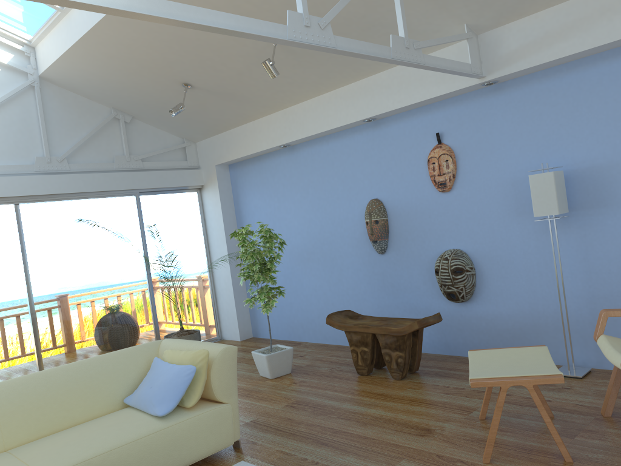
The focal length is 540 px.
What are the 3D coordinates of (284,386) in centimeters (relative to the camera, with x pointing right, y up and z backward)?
(-22, -129, -451)

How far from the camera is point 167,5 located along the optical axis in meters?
2.21

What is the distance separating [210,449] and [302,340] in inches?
121

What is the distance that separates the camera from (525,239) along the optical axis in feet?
13.6

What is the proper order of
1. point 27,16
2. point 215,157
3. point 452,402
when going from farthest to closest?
point 215,157
point 27,16
point 452,402

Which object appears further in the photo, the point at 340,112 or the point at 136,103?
the point at 136,103

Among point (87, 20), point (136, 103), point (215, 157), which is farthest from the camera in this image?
point (215, 157)

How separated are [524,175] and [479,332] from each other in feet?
4.47

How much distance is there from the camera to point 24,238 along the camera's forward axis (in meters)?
5.42

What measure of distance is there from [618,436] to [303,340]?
147 inches

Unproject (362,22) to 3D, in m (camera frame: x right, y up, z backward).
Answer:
(0.40, 1.59, -4.06)

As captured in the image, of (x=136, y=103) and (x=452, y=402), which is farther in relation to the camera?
(x=136, y=103)

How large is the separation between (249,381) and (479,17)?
11.5 feet

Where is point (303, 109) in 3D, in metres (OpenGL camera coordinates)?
(-0.07, 1.25, -5.44)

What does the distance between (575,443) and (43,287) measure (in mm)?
4951

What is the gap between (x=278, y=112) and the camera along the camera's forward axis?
571 cm

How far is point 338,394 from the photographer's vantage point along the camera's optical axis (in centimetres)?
412

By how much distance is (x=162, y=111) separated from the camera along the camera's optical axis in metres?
6.10

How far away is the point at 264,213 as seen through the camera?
637 cm

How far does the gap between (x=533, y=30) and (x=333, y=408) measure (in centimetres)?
300

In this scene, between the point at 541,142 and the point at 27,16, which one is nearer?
the point at 541,142

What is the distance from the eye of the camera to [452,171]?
4.50m

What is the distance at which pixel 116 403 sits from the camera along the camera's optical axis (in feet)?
11.1
